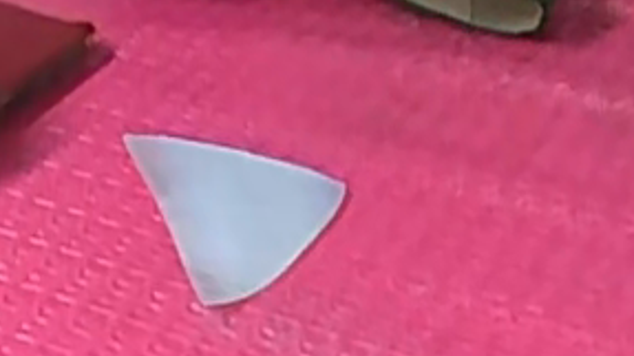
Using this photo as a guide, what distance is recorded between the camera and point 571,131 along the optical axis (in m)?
0.640

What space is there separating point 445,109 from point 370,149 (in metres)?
0.064

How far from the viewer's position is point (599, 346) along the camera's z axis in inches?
20.16

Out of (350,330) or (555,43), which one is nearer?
(350,330)

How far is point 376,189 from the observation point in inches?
23.34

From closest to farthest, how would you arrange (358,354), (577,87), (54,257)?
(358,354)
(54,257)
(577,87)

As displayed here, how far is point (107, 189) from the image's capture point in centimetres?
60.5

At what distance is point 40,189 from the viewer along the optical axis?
0.604 metres

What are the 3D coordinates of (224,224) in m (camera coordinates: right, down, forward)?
(-0.040, 0.020, 0.570)

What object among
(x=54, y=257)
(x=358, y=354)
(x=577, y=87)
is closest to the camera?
(x=358, y=354)

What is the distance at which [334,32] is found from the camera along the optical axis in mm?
719

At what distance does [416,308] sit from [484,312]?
0.090 ft

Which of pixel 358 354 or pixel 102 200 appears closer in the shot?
pixel 358 354

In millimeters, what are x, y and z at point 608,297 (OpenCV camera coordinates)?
(117, 48, 534)

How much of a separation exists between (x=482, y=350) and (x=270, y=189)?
13.7cm

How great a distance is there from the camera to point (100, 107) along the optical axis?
666 millimetres

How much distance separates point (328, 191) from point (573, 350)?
0.138m

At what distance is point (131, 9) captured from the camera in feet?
2.433

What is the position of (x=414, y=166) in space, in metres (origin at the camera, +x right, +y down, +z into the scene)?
(0.044, -0.005, 0.605)

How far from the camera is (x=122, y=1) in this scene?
752 mm

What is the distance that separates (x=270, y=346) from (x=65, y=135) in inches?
7.63

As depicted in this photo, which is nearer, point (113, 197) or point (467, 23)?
point (113, 197)

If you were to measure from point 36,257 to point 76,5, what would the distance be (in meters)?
0.240
